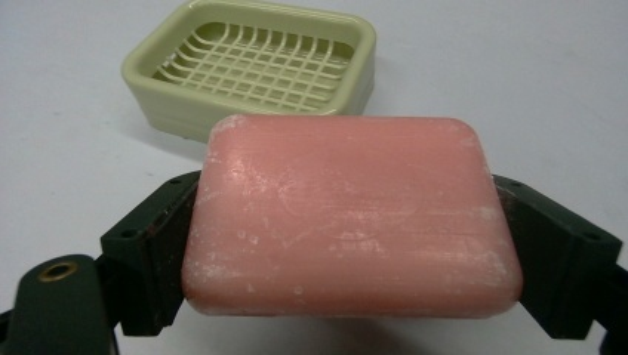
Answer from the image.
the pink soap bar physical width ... 4.8 centimetres
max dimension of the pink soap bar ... 6.9 centimetres
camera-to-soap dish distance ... 18.7 centimetres
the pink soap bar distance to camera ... 6.9 centimetres
